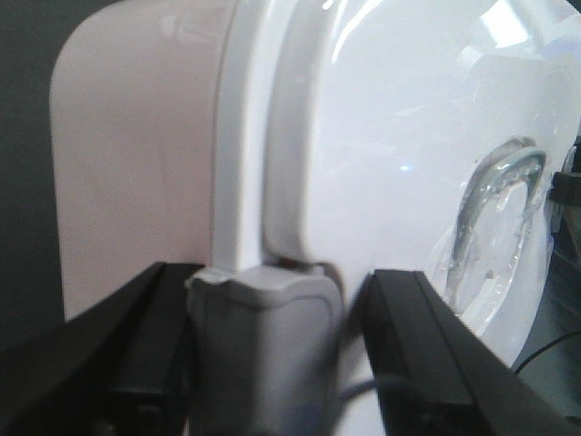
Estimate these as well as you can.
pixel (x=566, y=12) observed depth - 18.8 cm
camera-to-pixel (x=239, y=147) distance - 9.1 cm
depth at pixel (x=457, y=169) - 15.4 cm
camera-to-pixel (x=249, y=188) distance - 9.4 cm
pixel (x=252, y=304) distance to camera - 8.7 cm
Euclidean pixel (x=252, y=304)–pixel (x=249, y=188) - 2.3 cm
